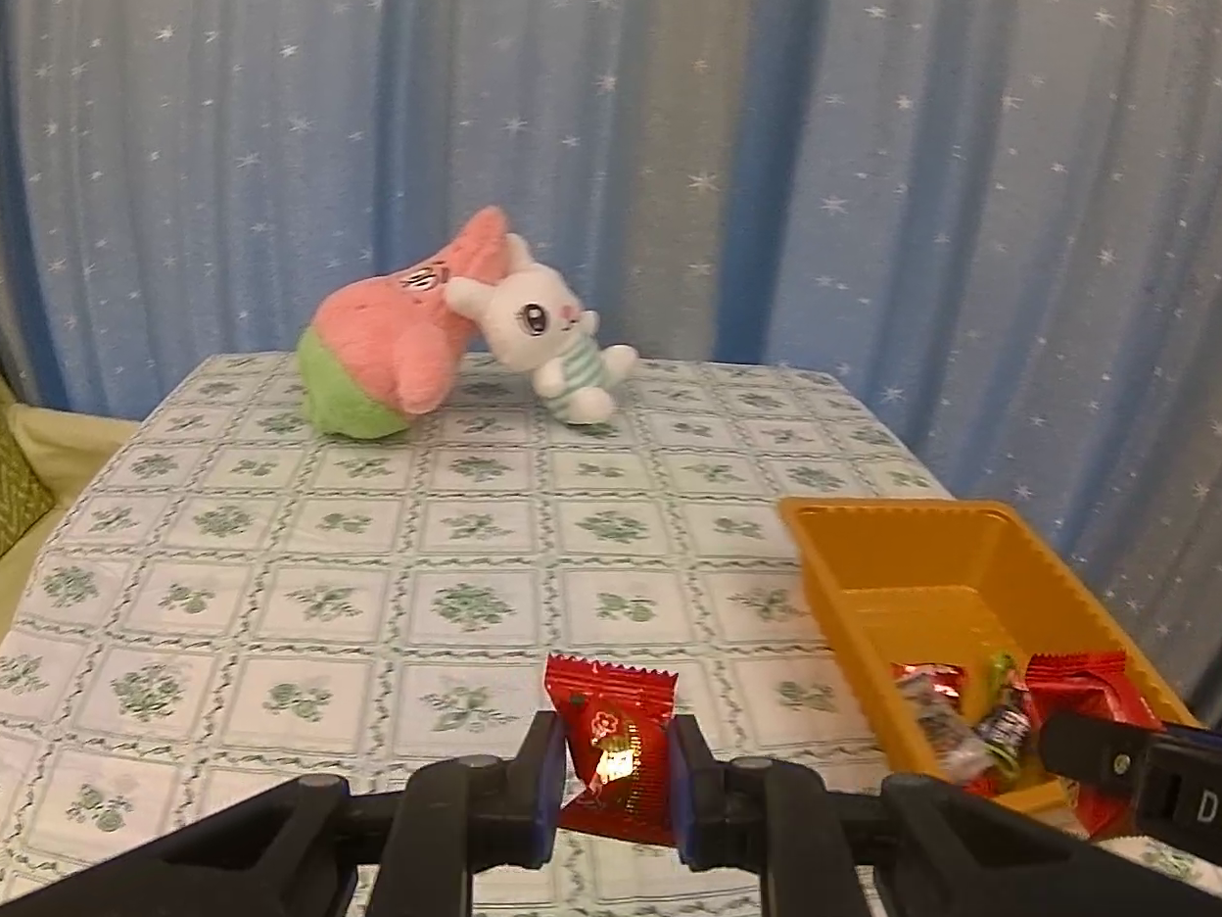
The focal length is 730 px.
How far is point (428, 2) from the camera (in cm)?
72.8
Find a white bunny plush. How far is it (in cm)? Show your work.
Location: (533, 323)
Opposite edges: (496, 285), (614, 403)
Size in the image = √((614 - 496)² + (403 - 285)²) = 167 px
Real size ≈ 15.2 cm
Depth = focal length · real size / size in the image = 730 · 15.2 / 167 = 66.4 cm
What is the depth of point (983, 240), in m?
0.809
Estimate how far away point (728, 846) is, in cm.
9.5
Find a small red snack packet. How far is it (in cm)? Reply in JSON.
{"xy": [615, 712], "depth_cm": 15.0}
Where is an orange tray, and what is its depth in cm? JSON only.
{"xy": [903, 580], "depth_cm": 52.4}
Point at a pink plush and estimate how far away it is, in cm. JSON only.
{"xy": [392, 332], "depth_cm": 56.6}
